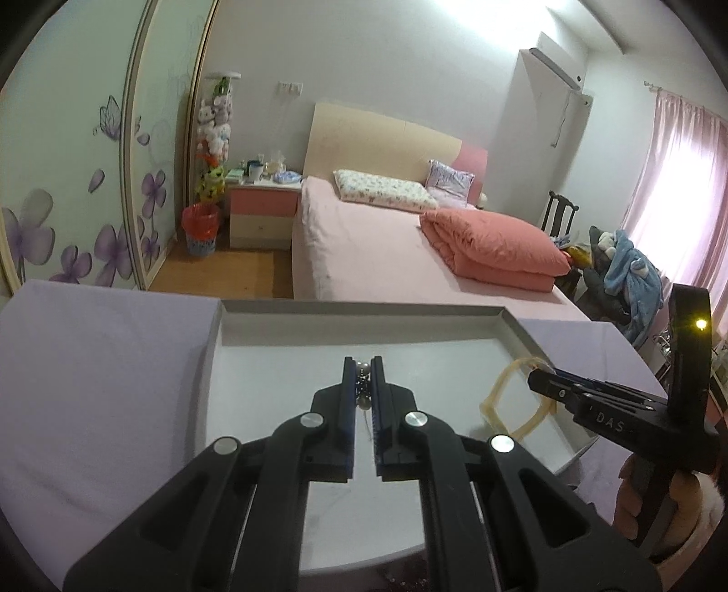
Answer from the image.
Is the white wall at pixel (387, 59) located more distant from the camera compared to the pink bed at pixel (373, 255)? Return a boolean. true
Where along the depth axis is pixel (563, 348), counting from the camera? Give it in centimeters. 34 cm
Please report the distance between the lens and pixel (242, 164). Give it in centimeters. 169 cm
Pixel (322, 131) — depth? Give it in centimeters. 165 cm
If you measured from the camera, would pixel (147, 225) or pixel (189, 303) be closer? pixel (189, 303)
How far is it from the pink bed at pixel (373, 255) over to pixel (322, 131)? Give it in centimeters. 115 cm
I want to know how far pixel (419, 246) is from the camera. Give it in centimeters. 130 cm
The white wall at pixel (387, 59) is how far from pixel (147, 225)? Give it in centimeters. 188 cm
